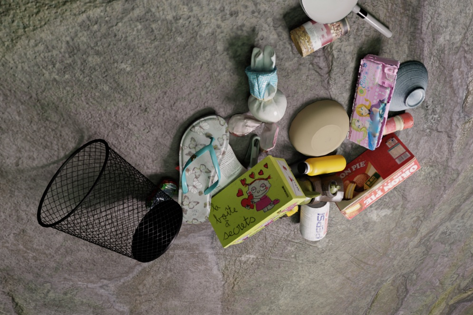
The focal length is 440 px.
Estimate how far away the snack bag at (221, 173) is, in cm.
100.2
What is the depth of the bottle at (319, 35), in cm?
85.0
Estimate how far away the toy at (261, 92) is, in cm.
89.1
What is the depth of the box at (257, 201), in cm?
101.7
